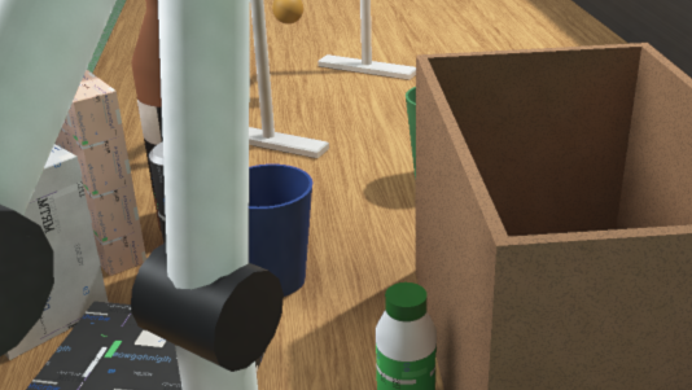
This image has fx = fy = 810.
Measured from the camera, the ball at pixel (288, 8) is 100.9 cm away.
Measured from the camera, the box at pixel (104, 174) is 75.5 cm away.
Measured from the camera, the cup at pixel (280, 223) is 71.1 cm away.
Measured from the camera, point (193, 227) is 39.8 cm away.
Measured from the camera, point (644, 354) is 46.5 cm away.
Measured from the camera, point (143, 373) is 63.0 cm away.
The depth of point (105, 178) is 75.7 cm.
